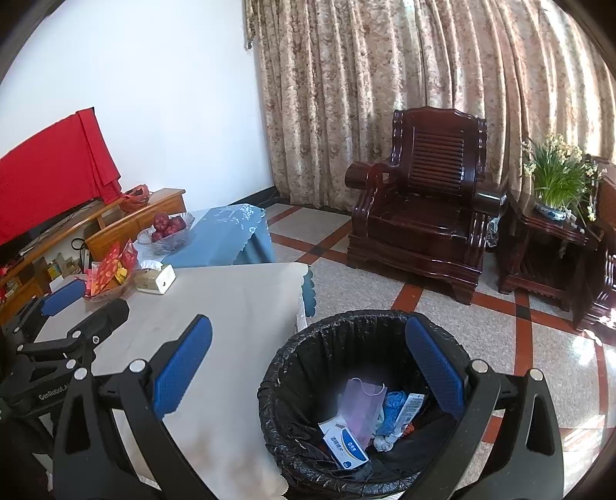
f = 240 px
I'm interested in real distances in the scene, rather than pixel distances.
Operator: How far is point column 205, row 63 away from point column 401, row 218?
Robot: 2243 mm
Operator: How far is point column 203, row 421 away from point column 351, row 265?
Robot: 1256 mm
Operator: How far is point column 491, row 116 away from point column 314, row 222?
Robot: 1726 mm
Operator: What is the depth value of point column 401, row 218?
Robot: 1168 mm
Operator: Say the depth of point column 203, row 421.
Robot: 279 mm
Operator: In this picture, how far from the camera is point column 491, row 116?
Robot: 1058 mm
